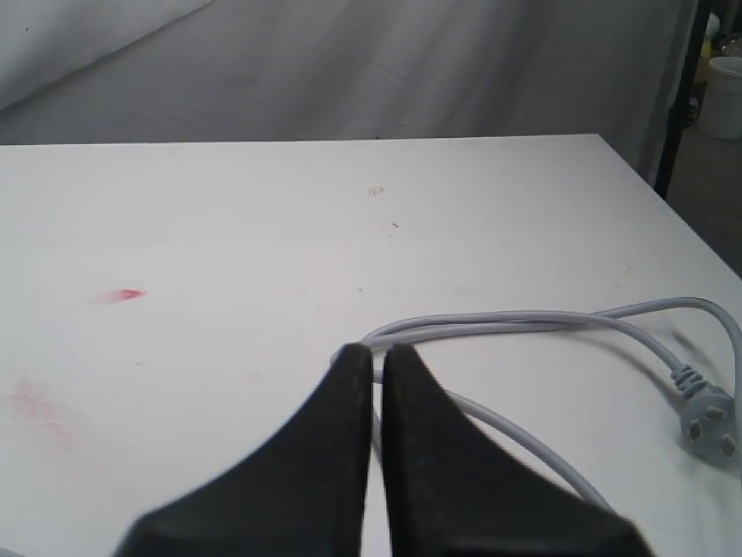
**The grey plug at x=710, y=424 sideways from the fingers: how far? [millimetres]**
right by 182

**In the direction the gripper is pointing, how far off is the grey plug at x=710, y=424? [millimetres] Number only.**
155

**How far do you have to raise or lower the gripper, in its own frame, to point straight at the grey plug at x=710, y=424? [millimetres]**
down by 120

